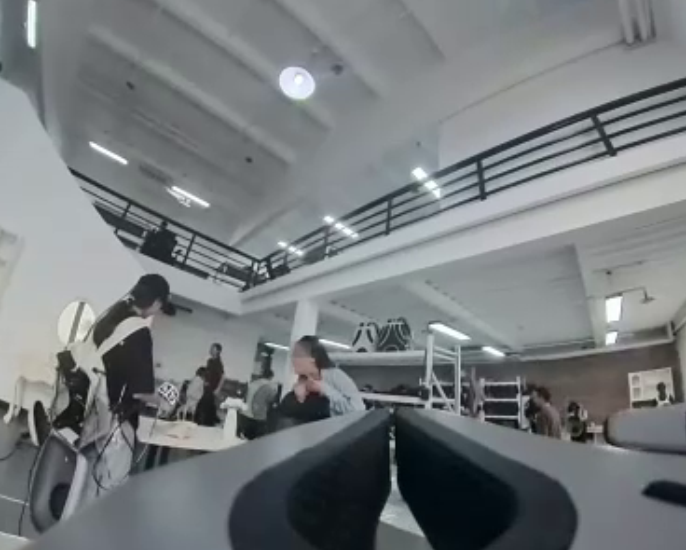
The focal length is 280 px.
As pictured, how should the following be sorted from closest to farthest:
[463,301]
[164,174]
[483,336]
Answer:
[463,301], [483,336], [164,174]

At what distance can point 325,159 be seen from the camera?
17.517 ft

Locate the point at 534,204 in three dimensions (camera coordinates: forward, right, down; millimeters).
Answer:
(1855, 1488, -560)

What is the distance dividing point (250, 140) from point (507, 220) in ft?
18.720

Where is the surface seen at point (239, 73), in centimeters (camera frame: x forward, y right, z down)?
(446.7, -202.4, -368.7)

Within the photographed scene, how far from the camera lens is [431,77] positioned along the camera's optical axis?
12.237 ft

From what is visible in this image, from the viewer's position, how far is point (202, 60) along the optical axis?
4249 mm

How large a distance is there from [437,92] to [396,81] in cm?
101.5

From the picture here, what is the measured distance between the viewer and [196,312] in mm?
5502

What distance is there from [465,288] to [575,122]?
92.83 inches

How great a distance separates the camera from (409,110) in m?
3.918

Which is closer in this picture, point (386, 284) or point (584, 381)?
point (386, 284)

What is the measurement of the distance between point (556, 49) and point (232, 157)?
6679mm

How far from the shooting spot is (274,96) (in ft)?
15.932

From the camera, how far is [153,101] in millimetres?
5053

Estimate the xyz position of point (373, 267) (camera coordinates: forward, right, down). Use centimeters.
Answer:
(306.6, 33.6, -8.1)

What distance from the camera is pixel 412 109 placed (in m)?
3.873

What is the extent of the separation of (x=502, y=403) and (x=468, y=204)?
5264 millimetres

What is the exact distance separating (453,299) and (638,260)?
7.946 ft

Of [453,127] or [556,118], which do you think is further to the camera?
[453,127]

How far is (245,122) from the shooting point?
17.812 ft

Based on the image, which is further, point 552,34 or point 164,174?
point 164,174

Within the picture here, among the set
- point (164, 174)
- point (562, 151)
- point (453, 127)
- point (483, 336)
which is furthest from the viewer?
point (164, 174)
